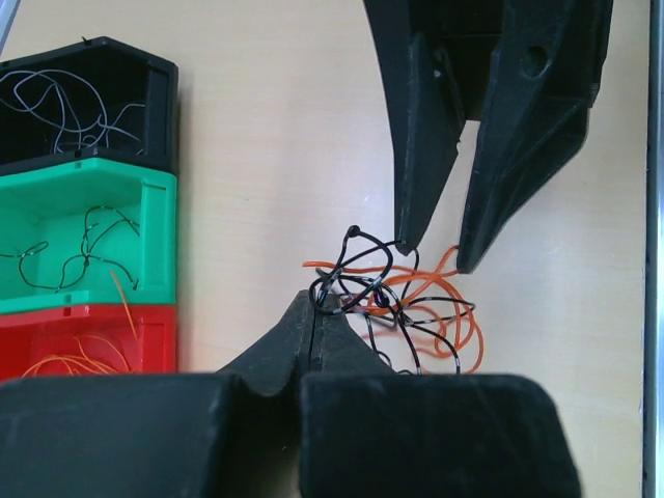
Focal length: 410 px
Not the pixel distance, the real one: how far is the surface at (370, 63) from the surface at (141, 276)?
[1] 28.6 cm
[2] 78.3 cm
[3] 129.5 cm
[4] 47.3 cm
[1] 28.6 cm
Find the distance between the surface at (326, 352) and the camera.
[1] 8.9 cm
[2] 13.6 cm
[1] 8.9 cm
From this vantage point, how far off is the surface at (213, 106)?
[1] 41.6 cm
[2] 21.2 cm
[1] 41.6 cm
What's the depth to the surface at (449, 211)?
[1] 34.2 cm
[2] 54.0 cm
[1] 34.2 cm
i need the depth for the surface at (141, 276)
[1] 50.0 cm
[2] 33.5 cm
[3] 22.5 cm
[2] 33.5 cm
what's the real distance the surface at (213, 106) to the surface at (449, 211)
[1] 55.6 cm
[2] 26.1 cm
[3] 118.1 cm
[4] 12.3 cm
[2] 26.1 cm
